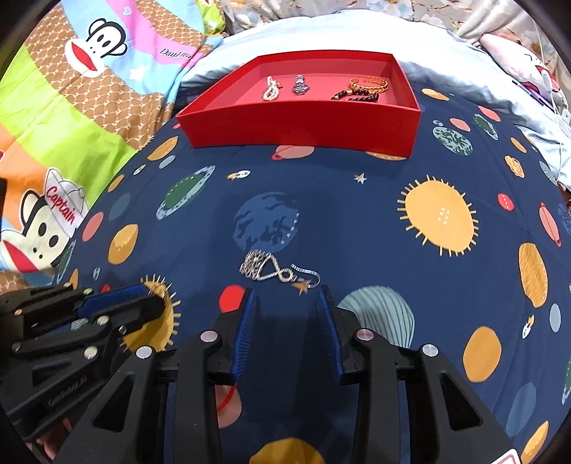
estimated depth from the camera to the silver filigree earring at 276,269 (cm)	14
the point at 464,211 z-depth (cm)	13
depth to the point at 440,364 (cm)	6
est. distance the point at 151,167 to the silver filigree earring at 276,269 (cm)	23
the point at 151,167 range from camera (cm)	24
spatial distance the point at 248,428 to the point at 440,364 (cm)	11
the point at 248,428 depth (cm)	9
